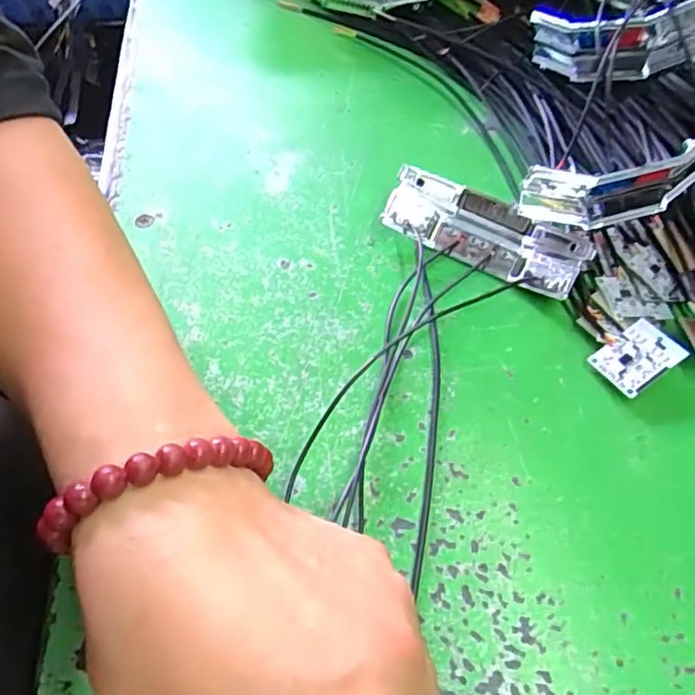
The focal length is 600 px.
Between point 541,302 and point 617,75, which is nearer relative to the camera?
point 541,302

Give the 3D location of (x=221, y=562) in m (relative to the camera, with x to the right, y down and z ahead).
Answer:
(-0.030, 0.051, 0.144)

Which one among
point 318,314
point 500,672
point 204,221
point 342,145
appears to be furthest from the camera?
point 342,145

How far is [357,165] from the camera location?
333mm

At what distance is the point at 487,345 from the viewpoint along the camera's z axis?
0.892 ft

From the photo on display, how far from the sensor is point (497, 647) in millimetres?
207

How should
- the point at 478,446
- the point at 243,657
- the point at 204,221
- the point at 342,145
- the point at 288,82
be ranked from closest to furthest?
the point at 243,657
the point at 478,446
the point at 204,221
the point at 342,145
the point at 288,82

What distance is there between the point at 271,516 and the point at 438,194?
0.654 ft

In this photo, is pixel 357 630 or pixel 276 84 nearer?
pixel 357 630

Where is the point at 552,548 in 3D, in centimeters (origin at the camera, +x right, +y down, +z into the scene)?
(7.6, 7.5, 22.4)

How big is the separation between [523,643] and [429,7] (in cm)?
38.3

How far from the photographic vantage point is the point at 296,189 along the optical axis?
1.066 ft

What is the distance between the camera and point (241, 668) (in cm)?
13.2

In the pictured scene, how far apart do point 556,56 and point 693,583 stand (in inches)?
11.42

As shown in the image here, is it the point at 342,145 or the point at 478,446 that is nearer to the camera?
the point at 478,446

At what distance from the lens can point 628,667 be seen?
204 mm

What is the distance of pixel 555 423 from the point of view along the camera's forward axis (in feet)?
0.824

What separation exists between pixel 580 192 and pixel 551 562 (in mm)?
163

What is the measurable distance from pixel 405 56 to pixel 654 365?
25.4 cm

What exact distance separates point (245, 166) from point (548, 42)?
19.2 cm

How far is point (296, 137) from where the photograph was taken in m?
0.351

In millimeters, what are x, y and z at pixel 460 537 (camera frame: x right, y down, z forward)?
(42, 71, 225)

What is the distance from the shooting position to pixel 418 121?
0.355 m
